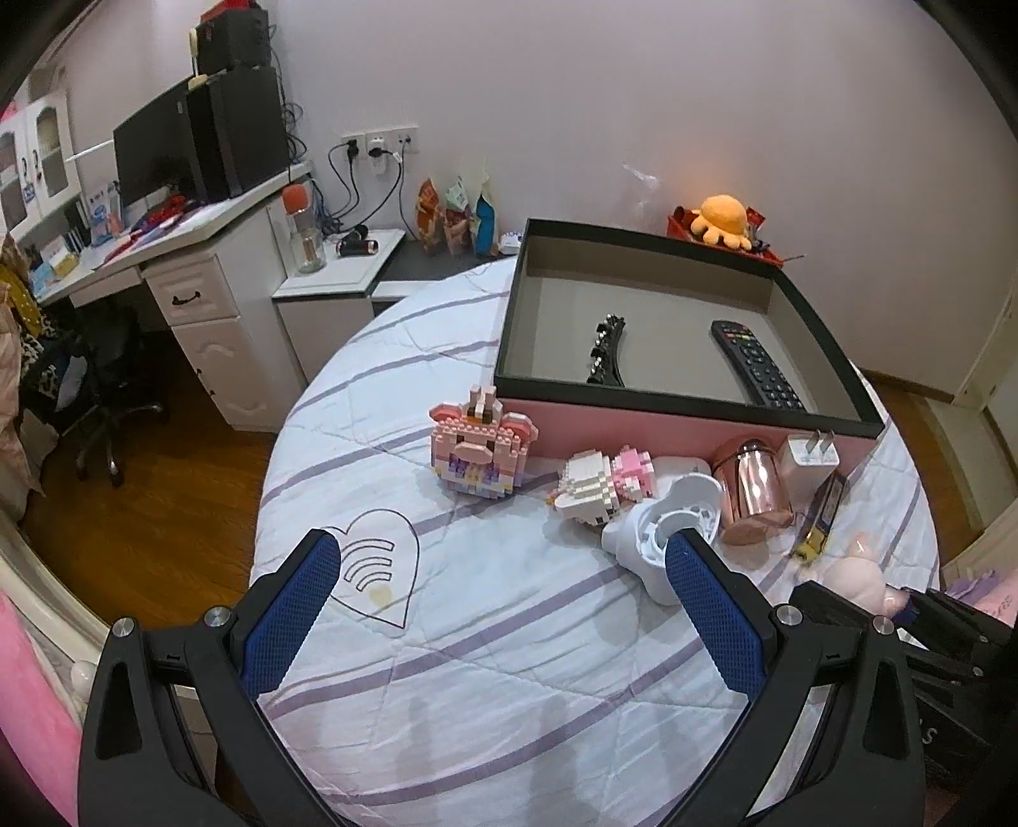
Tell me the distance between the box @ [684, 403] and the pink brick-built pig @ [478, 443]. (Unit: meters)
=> 0.11 m
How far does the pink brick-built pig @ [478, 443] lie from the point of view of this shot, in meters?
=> 0.20 m
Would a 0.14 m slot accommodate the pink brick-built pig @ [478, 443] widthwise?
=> Yes
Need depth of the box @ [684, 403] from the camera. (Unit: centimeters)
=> 19 cm
